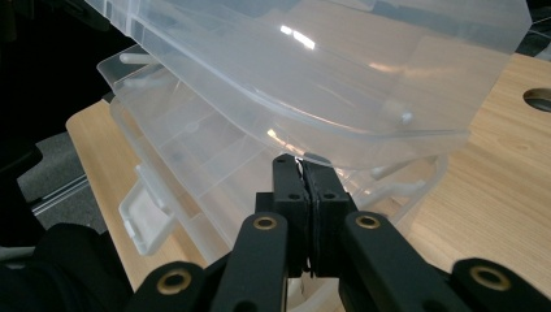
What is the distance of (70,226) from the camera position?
382 millimetres

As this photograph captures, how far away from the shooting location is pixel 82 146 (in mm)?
452

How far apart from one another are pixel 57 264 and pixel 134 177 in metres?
0.131

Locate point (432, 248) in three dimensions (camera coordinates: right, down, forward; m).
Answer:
(0.147, 0.087, 0.262)

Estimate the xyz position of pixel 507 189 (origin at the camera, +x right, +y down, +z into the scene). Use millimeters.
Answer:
(239, 34, 288)

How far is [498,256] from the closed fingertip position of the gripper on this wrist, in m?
0.248

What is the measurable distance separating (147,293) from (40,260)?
398 mm

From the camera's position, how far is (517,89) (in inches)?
14.82

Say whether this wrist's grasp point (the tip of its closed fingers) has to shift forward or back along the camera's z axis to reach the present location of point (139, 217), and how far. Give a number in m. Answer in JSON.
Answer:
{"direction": "forward", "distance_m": 0.148}

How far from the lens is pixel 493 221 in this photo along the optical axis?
269 millimetres

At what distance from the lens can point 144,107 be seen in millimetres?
341

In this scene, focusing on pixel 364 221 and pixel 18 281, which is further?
pixel 18 281

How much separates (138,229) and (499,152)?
1.277ft

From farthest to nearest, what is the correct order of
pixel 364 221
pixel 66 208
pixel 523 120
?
pixel 66 208
pixel 523 120
pixel 364 221

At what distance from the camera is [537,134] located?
0.324 m

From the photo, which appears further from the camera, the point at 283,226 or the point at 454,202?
the point at 454,202

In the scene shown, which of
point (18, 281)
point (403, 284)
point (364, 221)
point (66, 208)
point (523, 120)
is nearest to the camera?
point (403, 284)

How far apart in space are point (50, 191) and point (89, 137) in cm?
109.1

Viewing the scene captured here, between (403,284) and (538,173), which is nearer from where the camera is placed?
(403,284)

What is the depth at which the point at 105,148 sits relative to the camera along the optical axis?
439 millimetres

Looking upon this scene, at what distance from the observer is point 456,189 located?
29.7 cm

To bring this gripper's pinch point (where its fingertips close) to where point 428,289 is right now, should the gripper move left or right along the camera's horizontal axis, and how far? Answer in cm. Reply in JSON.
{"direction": "right", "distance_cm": 1.7}

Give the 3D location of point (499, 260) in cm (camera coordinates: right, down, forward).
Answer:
(19.8, 9.2, 24.7)

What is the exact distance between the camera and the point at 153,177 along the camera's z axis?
24.5 cm

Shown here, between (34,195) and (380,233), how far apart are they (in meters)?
1.647

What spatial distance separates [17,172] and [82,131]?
0.116 meters

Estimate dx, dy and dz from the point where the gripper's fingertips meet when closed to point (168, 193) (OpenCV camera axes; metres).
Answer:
(-0.097, 0.024, 0.120)
